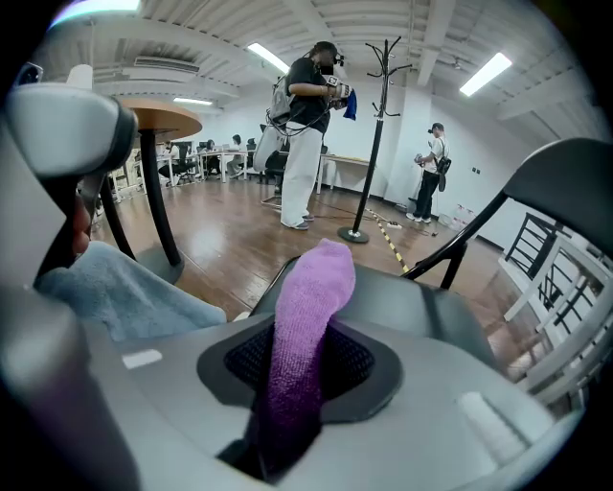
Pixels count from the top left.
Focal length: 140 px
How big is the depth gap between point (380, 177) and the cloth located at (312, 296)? 2.70 m.
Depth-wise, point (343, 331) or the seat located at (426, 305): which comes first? Point (343, 331), it seems.
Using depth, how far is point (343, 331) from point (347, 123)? Estimated: 3.77 m.
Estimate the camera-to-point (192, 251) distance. 0.85 m from the camera.
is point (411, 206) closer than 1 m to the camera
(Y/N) N.
